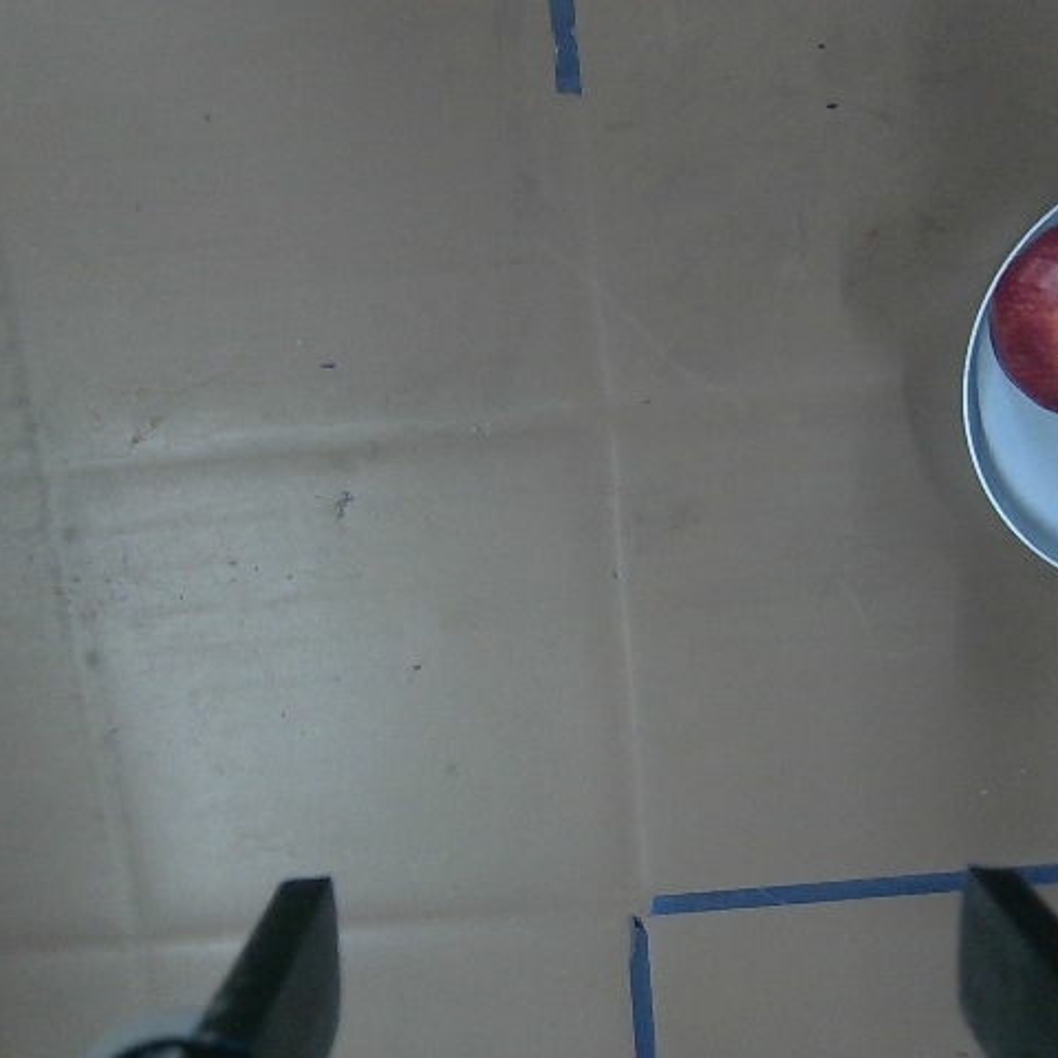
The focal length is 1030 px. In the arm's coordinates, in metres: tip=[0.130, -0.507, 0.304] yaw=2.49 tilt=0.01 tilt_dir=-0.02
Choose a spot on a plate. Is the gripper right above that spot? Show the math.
Plate: at (1026, 446)
Spot straight below the gripper: (600, 578)
Error right in the picture ≈ 0.186 m
Error up in the picture ≈ 0.055 m
Picture right, in the arm's axes = (cos(yaw), sin(yaw)) = (cos(2.49), sin(2.49)) = (-0.795, 0.606)
Picture up, in the arm's axes = (-sin(yaw), cos(yaw)) = (-0.606, -0.795)
Move = error right × picture right + error up × picture up = 0.186 × (-0.795, 0.606) + 0.055 × (-0.606, -0.795) = (-0.181, 0.069) m
Target = tip + move = (0.130, -0.507) + (-0.181, 0.069) = (-0.051, -0.438) m
Distance to move = √((-0.181)² + 0.069²) = 0.194 m
Lined up (within 0.02 m)? 0.194 ≥ 0.02, so no
